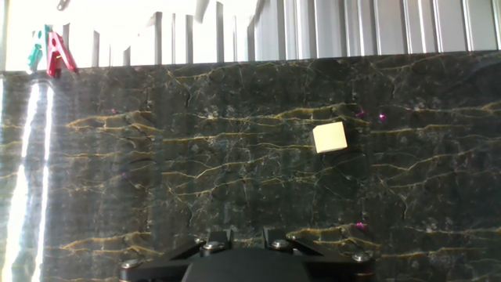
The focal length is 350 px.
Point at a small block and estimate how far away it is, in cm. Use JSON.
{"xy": [329, 136], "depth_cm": 41.5}
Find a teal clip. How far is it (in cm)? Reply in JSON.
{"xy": [39, 51], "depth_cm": 45.3}
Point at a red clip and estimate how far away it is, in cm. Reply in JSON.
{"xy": [56, 49], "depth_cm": 44.4}
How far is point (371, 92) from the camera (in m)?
0.447
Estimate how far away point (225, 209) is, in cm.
42.7
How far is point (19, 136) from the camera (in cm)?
44.0
